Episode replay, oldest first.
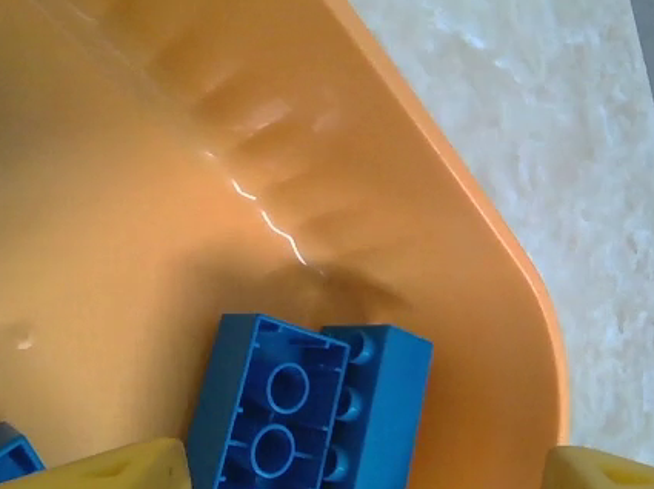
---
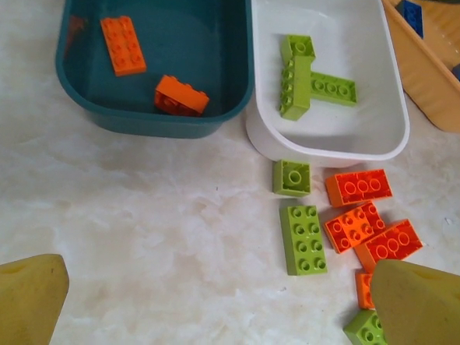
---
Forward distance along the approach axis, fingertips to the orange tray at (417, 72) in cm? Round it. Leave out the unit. 32
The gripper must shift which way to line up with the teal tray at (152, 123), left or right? left
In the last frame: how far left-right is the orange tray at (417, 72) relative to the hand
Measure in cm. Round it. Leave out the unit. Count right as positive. +24
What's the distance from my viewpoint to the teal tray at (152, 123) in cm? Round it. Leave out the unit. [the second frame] 25
